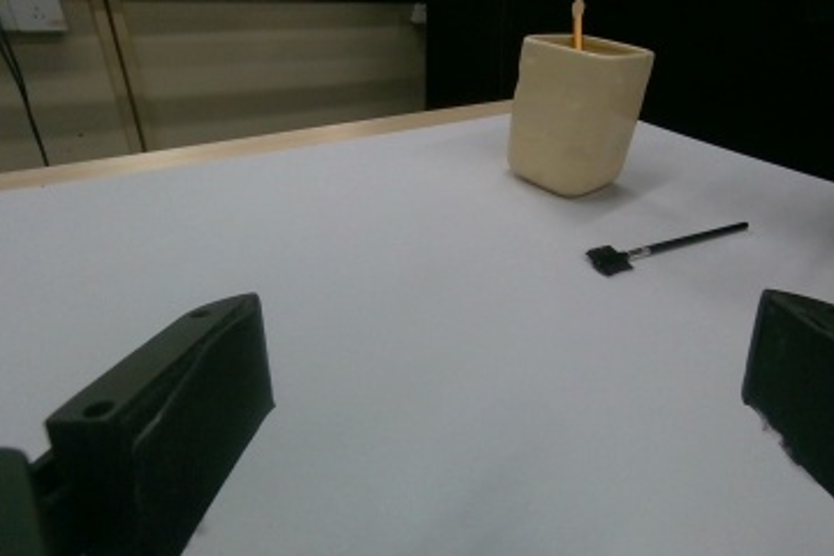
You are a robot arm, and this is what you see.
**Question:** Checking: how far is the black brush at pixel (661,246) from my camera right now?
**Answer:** Roughly 34.8 centimetres.

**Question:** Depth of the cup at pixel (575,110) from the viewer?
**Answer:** The depth is 36.7 centimetres.

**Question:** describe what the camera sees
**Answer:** A cream cup with an orange stick in it and a small black brush sit on a white tabletop, with two dark gripper fingers in the foreground.

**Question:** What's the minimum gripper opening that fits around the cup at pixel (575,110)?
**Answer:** Just about 9.7 centimetres.

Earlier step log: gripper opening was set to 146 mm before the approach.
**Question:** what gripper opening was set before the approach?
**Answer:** It was set to 146 mm.

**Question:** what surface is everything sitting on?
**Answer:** a white-topped table

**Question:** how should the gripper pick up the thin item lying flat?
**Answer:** Close the jaws gently across the middle of its handle, keeping clear of the head.

